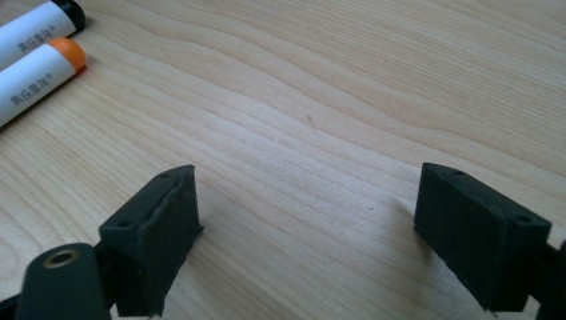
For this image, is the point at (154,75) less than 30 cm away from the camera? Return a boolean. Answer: true
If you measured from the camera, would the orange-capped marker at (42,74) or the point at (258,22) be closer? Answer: the orange-capped marker at (42,74)
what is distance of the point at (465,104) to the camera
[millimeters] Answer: roughly 129 mm
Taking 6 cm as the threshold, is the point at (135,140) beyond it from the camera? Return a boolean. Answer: true
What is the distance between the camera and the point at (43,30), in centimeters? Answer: roughly 13.7 cm
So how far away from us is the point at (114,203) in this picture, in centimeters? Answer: roughly 10.6 cm
